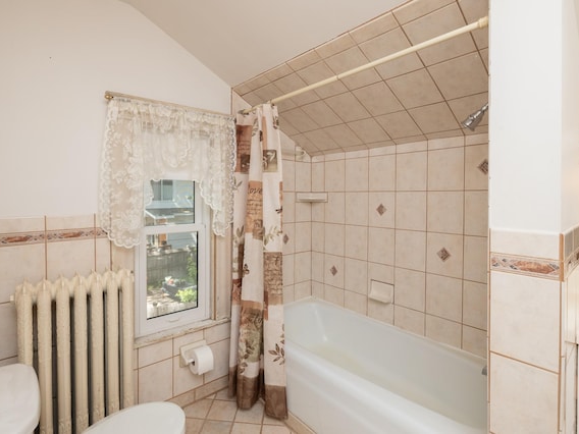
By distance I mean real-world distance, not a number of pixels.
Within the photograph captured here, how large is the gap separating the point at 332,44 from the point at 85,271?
5.86 feet

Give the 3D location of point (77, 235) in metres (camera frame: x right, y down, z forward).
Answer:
(-1.14, 0.10, 1.60)

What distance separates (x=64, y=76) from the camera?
1.54 m

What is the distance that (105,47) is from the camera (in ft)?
5.46

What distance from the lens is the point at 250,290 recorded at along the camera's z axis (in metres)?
2.00

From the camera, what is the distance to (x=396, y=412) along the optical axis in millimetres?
1366

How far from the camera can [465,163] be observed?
192cm

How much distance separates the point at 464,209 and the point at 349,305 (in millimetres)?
1179

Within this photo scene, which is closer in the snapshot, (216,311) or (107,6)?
(107,6)

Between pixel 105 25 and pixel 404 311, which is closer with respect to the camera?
pixel 105 25

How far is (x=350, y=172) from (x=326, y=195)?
0.29 m

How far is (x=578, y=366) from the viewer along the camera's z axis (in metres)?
1.19

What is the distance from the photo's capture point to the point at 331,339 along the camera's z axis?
2628 millimetres

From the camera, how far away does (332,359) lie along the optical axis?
2463mm

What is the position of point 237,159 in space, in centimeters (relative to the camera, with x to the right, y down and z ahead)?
(-37, -40, 210)

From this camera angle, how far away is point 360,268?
98.7 inches

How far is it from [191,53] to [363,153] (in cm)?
143

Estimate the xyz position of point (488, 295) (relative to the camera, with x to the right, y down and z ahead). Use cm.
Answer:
(67, 27, 106)

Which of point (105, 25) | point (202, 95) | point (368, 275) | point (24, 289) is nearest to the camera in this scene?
point (24, 289)

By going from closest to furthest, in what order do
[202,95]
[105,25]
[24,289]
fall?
1. [24,289]
2. [105,25]
3. [202,95]

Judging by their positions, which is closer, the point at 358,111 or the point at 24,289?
the point at 24,289

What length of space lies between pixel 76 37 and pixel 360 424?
2.45 metres

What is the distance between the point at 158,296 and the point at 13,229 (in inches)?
34.3
